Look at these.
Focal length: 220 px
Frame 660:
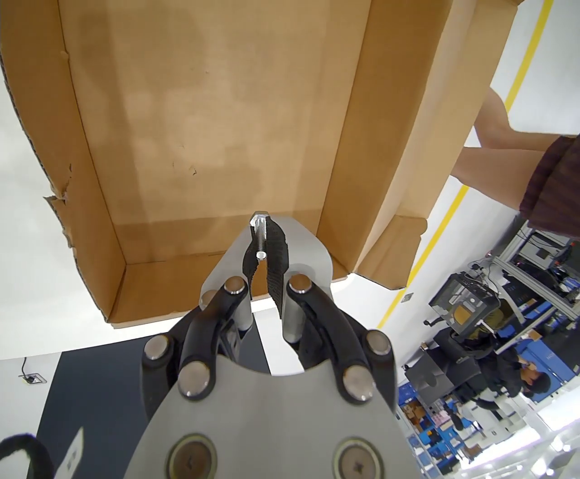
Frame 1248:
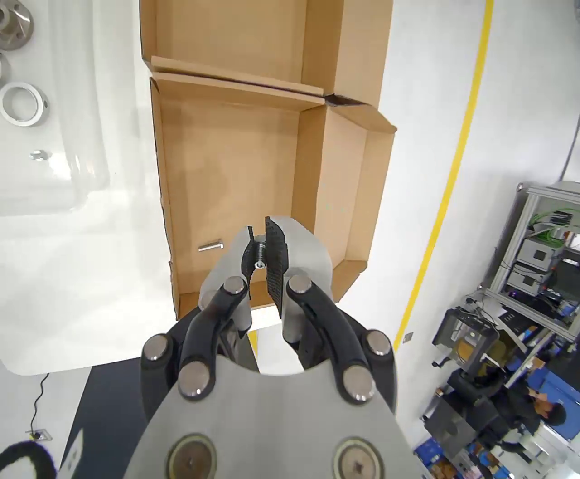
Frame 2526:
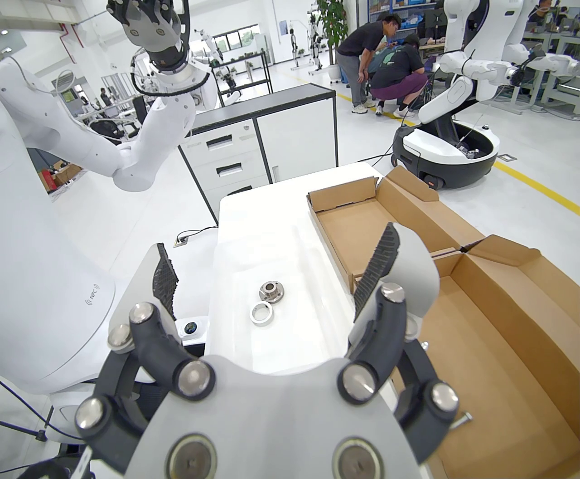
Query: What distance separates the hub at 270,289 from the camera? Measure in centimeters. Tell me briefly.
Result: I'd say 48.4 centimetres.
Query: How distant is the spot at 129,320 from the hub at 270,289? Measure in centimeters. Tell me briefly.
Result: Close to 42.3 centimetres.
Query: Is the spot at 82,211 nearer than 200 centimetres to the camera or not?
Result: No.
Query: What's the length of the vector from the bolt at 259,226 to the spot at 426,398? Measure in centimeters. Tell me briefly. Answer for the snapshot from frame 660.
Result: It's about 463.2 centimetres.
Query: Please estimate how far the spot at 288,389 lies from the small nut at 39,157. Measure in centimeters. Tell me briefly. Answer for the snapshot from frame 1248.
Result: ~37.7 centimetres
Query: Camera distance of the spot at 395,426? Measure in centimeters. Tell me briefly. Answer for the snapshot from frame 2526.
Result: Roughly 5.1 centimetres.
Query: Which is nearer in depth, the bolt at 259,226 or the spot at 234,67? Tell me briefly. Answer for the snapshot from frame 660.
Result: Looks like the bolt at 259,226.
